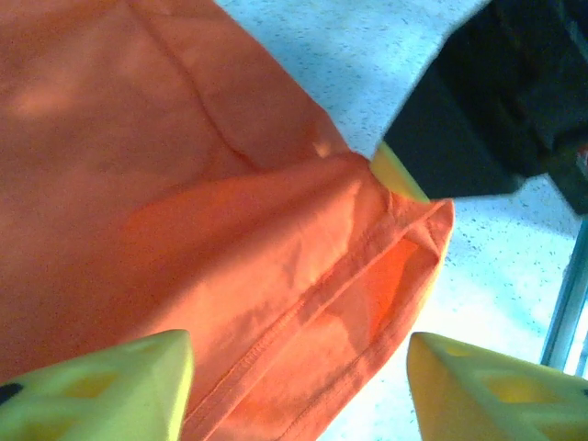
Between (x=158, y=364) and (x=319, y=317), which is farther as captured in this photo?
(x=319, y=317)

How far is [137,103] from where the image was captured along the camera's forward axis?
27.5 centimetres

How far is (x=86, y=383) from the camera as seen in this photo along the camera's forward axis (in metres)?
0.071

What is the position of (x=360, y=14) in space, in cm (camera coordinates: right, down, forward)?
(6.6, -20.5, 35.4)

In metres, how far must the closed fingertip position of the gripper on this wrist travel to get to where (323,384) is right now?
0.170

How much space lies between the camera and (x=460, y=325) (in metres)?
0.280

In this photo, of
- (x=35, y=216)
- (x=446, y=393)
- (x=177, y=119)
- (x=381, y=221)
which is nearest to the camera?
(x=446, y=393)

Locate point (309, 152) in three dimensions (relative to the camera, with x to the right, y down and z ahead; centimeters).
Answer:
(1.2, -5.3, 28.5)

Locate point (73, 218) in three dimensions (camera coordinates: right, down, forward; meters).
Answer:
(-0.150, -0.001, 0.241)

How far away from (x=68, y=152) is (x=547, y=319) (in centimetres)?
40.0

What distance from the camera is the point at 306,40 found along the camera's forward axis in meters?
0.329

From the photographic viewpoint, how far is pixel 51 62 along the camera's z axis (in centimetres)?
27.0

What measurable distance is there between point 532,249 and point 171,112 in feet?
1.082

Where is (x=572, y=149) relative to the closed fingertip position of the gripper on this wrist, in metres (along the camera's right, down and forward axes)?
(0.075, -0.054, 0.004)

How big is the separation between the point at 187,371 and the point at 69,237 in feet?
0.633

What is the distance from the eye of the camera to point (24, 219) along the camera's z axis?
0.234m

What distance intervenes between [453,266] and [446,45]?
0.698 feet

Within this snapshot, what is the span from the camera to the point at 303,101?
30.5 centimetres

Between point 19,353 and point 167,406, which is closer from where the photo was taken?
point 167,406

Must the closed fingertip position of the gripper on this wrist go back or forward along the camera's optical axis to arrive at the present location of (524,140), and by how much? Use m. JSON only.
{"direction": "forward", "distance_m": 0.032}

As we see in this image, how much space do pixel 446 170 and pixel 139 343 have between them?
0.408ft

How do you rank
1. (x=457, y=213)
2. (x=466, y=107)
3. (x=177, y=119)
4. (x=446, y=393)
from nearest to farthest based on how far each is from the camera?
(x=446, y=393)
(x=466, y=107)
(x=177, y=119)
(x=457, y=213)

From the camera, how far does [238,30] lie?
314 mm

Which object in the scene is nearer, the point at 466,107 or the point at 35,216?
the point at 466,107

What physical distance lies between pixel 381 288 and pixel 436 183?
0.135m

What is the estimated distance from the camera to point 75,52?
276 millimetres

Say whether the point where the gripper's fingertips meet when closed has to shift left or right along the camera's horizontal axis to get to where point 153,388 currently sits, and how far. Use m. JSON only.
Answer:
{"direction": "left", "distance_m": 0.029}
